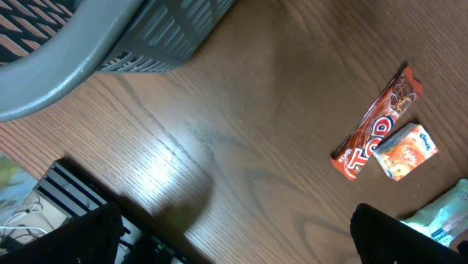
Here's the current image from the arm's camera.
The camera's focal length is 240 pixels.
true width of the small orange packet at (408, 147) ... 54 millimetres
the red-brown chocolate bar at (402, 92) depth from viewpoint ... 336 millimetres
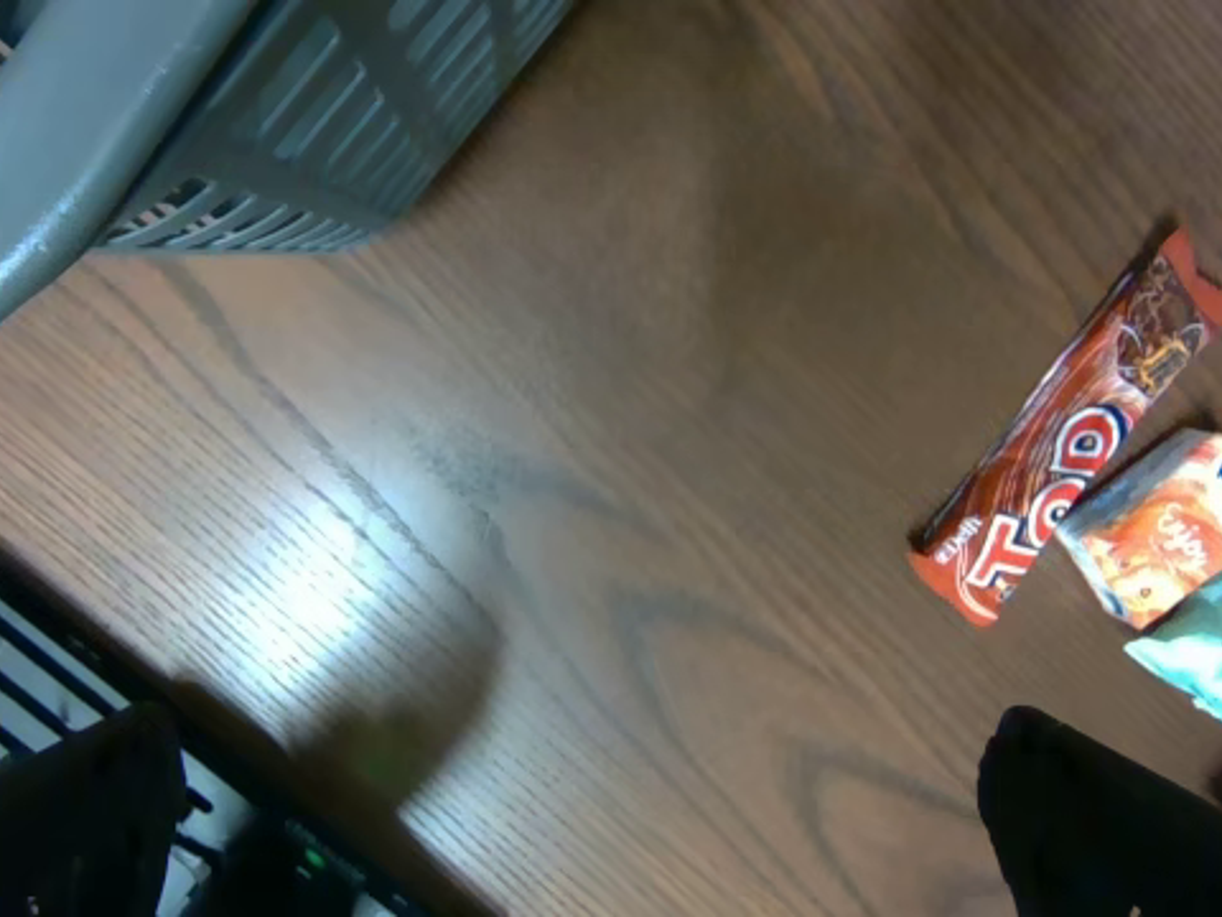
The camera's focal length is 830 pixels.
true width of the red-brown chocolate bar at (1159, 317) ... 40 millimetres
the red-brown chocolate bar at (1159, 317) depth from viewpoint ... 336 millimetres
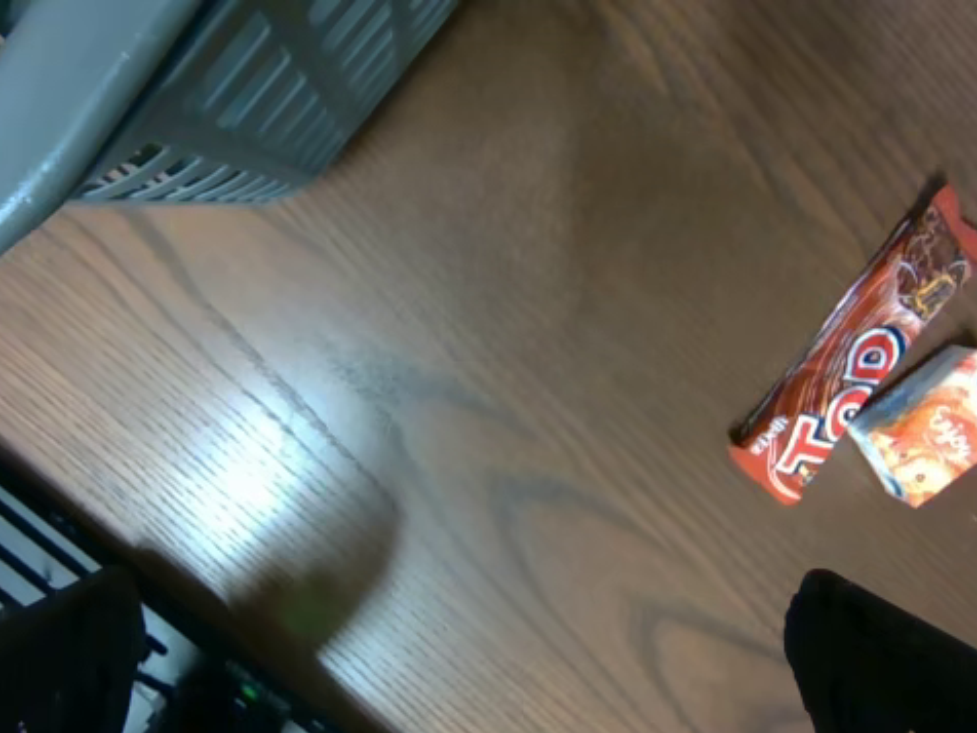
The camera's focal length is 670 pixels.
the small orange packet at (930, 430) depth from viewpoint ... 334 millimetres
